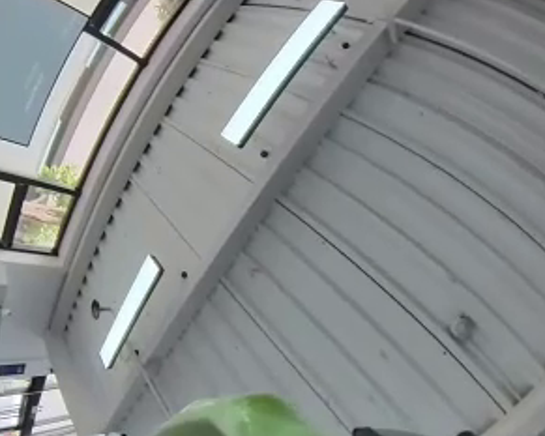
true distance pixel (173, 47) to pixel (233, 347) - 297 cm
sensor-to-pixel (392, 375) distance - 133 cm
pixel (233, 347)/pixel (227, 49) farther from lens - pixel (227, 49)
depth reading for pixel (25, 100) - 181 cm
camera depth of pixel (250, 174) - 217 cm
